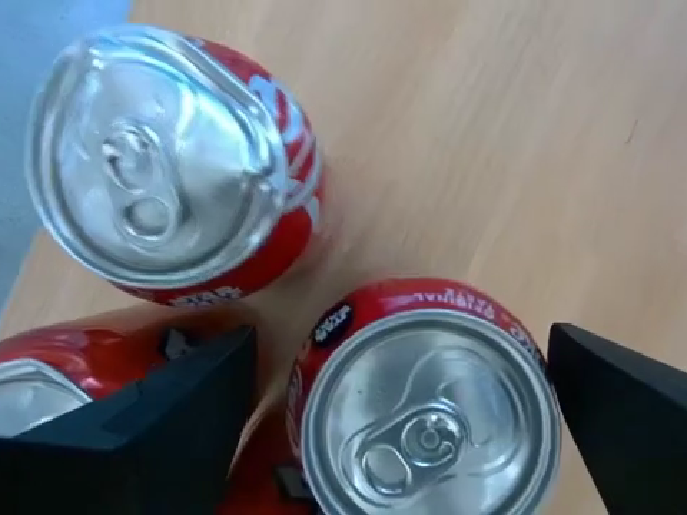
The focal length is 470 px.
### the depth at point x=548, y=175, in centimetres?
It's 21.9 cm away.

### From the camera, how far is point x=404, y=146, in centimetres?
21.8 cm.

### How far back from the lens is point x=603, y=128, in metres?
Depth: 0.312 m.

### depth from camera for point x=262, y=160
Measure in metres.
0.091 m or so.

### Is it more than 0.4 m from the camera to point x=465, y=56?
No.

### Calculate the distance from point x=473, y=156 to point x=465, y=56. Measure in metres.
Just about 0.047 m.

